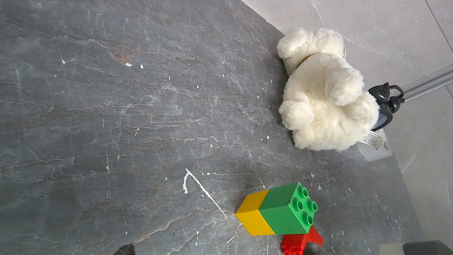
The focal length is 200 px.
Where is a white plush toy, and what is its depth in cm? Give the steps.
Location: (328, 110)
Opposite edges: (288, 35), (348, 147)
Span in the image = sqrt((348 - 288)^2 + (147 - 35)^2) = 127 px
Physical span: about 22.3 cm
Depth = focal length * physical span / span in the image = 200 * 22.3 / 127 = 35.1 cm
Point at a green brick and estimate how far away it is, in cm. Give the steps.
Location: (288, 208)
Opposite edges: (268, 224), (309, 197)
Span in the image = sqrt((309 - 268)^2 + (224 - 197)^2) = 49 px
Physical span: about 4.8 cm
Depth = focal length * physical span / span in the image = 200 * 4.8 / 49 = 19.6 cm
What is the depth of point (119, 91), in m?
0.210
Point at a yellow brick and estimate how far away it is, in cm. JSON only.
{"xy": [248, 214], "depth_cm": 22.3}
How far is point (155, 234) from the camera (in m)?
0.183
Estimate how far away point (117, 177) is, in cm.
18.2
